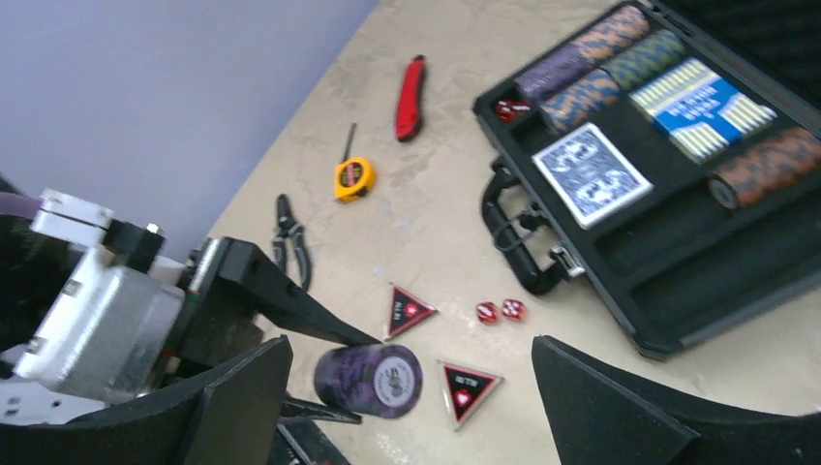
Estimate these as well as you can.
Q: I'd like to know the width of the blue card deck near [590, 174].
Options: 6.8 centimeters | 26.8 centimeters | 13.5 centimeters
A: 6.8 centimeters
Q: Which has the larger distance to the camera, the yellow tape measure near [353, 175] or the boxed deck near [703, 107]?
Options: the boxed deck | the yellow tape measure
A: the yellow tape measure
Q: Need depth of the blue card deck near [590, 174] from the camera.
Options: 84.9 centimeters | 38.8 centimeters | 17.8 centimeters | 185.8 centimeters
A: 38.8 centimeters
